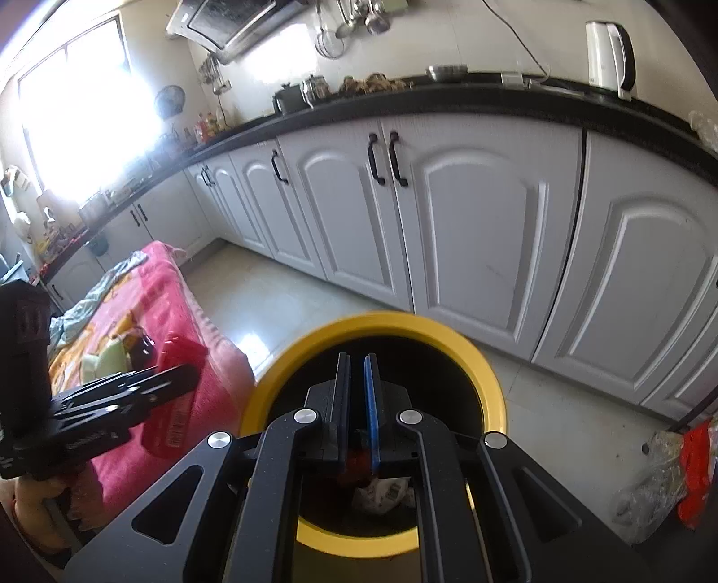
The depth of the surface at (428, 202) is 55 centimeters.
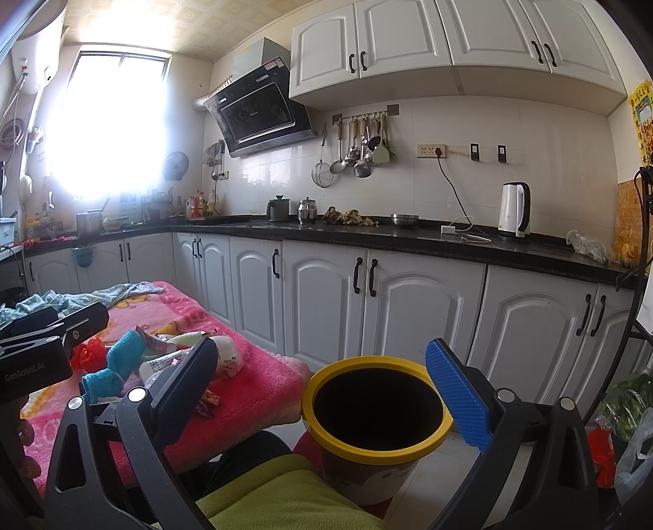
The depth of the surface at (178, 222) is 194 centimeters.
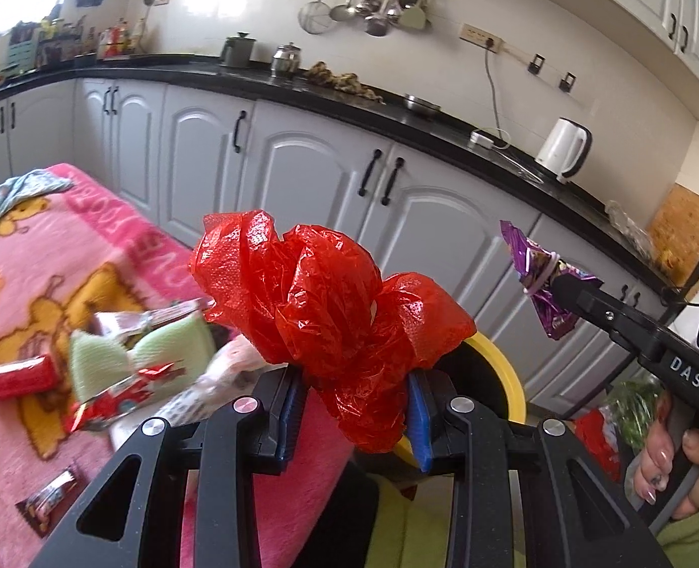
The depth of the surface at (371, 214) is 78 centimeters.
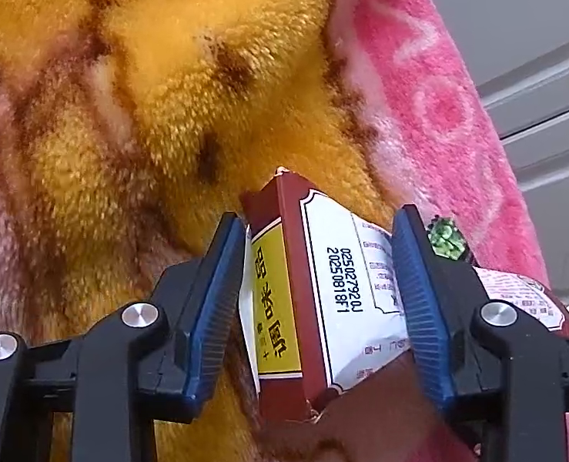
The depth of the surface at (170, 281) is 10 centimeters.
